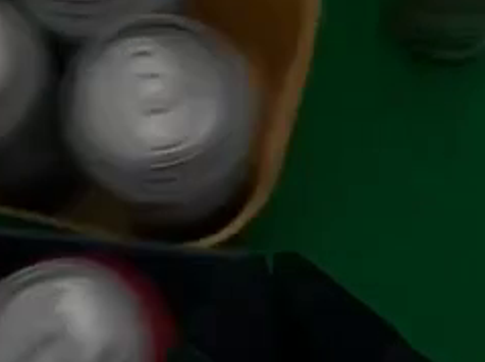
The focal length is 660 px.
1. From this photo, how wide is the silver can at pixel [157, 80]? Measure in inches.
2.6 inches
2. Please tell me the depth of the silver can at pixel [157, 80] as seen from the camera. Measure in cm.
22.2 centimetres
